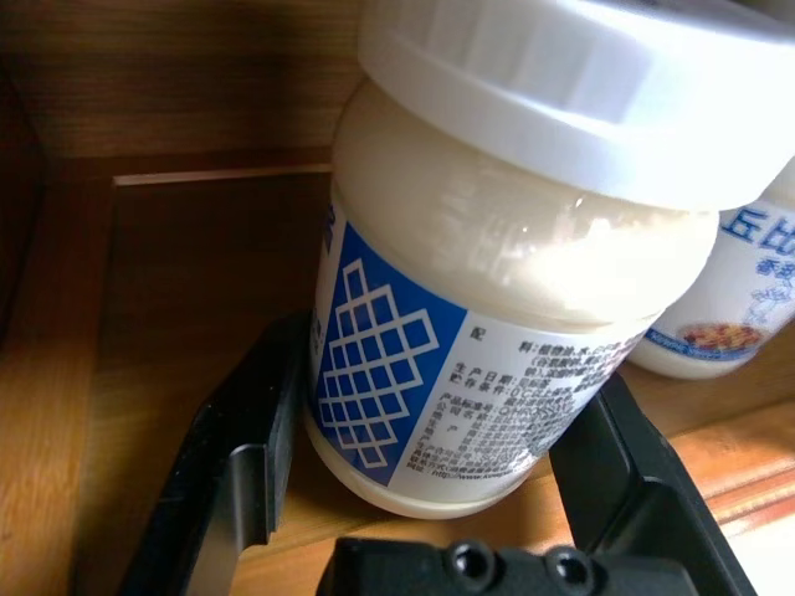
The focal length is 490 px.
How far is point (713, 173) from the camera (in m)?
0.05
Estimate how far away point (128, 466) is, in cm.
10.6
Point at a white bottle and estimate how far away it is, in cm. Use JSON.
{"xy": [537, 167], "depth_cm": 5.2}
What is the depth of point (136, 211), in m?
0.17
